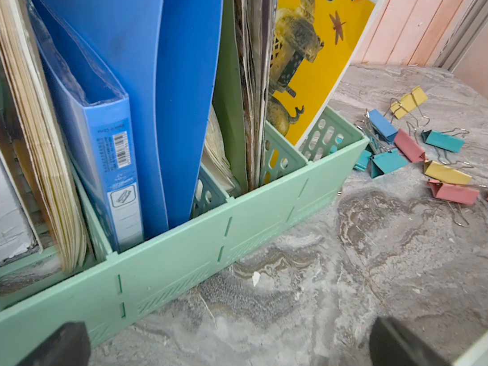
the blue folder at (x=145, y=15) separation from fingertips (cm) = 10.5
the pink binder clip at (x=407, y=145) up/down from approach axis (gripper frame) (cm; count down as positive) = 8.7
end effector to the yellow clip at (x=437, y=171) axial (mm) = 281
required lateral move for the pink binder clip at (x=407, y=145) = right
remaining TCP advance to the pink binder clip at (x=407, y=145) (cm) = 32.7
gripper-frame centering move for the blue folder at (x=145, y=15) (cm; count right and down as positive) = -3.0, -8.3
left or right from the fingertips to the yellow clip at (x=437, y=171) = right
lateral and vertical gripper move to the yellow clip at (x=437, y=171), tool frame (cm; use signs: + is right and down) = 27.3, 10.2
